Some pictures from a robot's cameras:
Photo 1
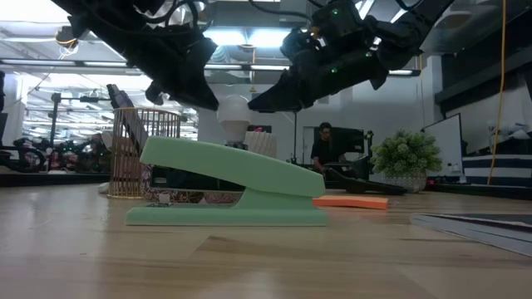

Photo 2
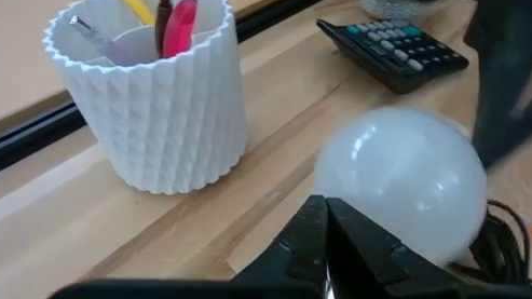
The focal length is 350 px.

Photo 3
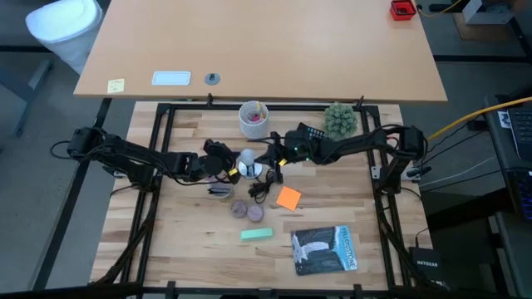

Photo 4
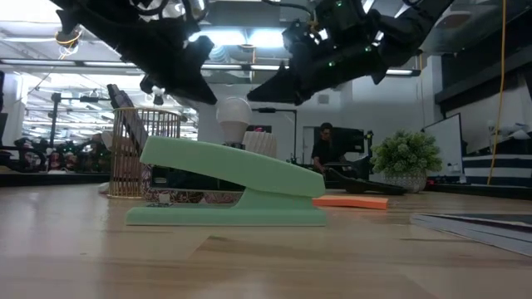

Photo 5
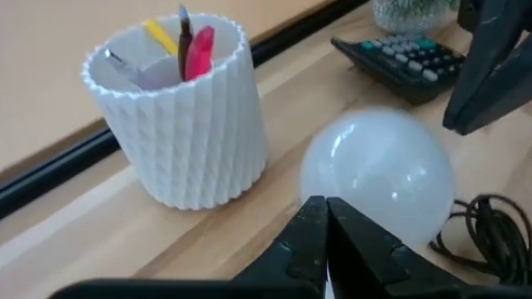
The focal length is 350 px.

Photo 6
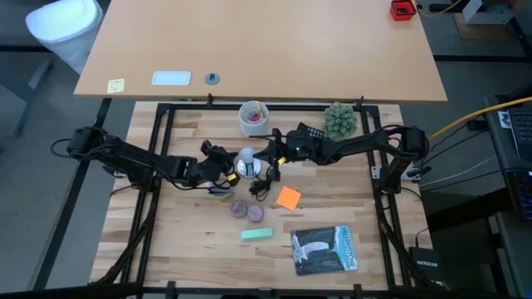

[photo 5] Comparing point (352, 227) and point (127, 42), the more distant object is point (127, 42).
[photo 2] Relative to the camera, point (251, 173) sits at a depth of 29 cm.
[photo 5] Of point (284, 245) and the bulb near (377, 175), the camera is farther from the bulb near (377, 175).
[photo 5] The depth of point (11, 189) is 31 cm.
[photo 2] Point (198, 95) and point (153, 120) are 3 cm apart.
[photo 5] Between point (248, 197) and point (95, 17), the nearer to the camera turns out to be point (248, 197).
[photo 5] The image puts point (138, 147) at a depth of 24 cm.
